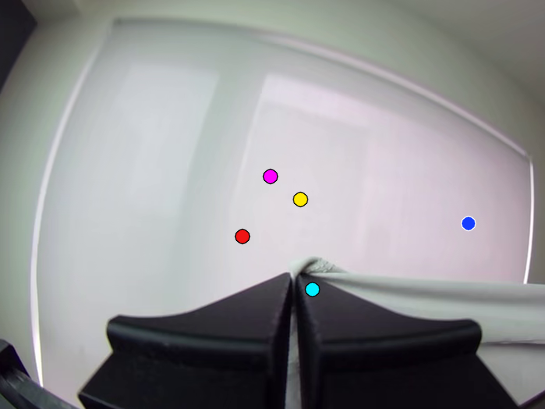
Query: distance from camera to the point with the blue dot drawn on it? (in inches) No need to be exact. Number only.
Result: 27
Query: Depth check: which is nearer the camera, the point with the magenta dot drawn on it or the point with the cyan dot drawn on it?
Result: point with the cyan dot drawn on it
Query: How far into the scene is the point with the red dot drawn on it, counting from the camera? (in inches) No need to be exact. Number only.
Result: 25
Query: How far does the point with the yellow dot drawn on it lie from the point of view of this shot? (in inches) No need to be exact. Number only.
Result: 26
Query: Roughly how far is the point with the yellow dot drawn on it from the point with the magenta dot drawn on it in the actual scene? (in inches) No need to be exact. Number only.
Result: 4
